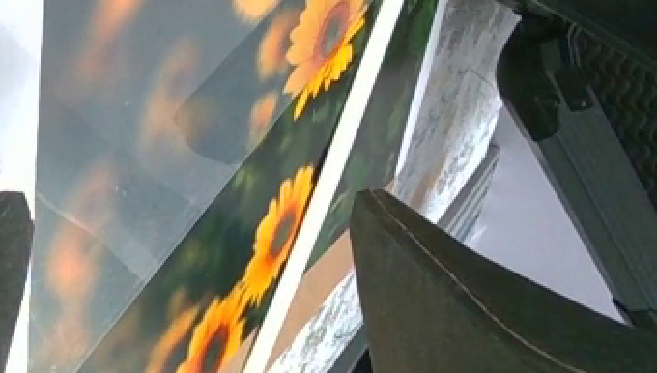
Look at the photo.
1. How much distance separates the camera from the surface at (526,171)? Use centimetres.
84.7
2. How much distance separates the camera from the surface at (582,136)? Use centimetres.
44.8
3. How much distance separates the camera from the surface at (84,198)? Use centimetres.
16.9
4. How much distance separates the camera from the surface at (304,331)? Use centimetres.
39.0
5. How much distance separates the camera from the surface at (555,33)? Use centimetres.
42.8
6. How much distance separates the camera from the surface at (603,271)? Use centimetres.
49.7
